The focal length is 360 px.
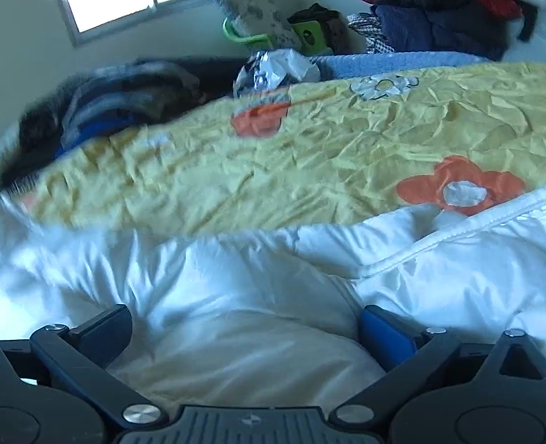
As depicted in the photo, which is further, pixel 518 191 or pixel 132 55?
pixel 132 55

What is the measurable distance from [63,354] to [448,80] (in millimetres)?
518

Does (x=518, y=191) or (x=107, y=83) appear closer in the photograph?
(x=518, y=191)

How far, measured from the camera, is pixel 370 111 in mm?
407

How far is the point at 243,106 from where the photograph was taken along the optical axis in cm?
57.0

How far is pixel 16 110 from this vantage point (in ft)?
4.975

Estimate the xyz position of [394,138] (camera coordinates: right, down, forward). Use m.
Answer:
(0.116, -0.078, 0.325)

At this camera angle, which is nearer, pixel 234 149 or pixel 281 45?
pixel 234 149

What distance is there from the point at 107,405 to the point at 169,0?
2.379 metres

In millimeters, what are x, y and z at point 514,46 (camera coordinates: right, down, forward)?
(959, -678, 1064)

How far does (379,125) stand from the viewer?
1.181 ft

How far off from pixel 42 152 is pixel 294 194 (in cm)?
78.6

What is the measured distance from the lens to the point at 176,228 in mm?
296

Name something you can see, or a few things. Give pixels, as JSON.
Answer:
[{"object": "white puffer jacket", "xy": [235, 286]}]

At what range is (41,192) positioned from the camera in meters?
0.459

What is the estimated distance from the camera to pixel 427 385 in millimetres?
69

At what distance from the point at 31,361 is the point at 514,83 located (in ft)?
1.730

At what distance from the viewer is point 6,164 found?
75.7 cm
